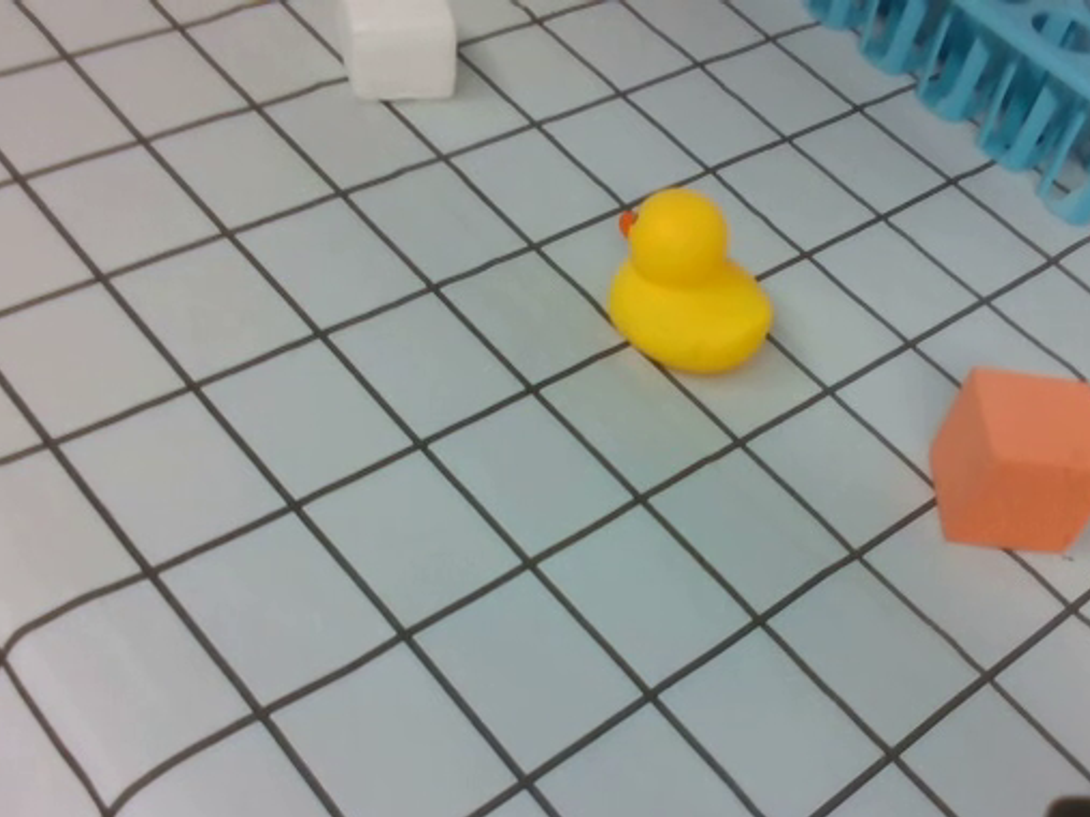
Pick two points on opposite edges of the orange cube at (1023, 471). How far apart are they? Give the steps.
Physical span ~ 5.0 cm
Opposite edges: (1015, 546), (1034, 375)
Span in the image = sqrt((1034 - 1015)**2 + (546 - 375)**2) = 172 px
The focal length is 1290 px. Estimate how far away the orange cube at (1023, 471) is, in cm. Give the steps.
Depth = focal length * physical span / span in the image = 1290 * 5.0 / 172 = 37.5 cm
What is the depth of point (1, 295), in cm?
36.9
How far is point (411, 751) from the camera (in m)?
0.307
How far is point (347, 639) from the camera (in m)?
0.322
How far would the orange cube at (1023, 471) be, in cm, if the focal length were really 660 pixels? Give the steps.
Depth = focal length * physical span / span in the image = 660 * 5.0 / 172 = 19.2 cm
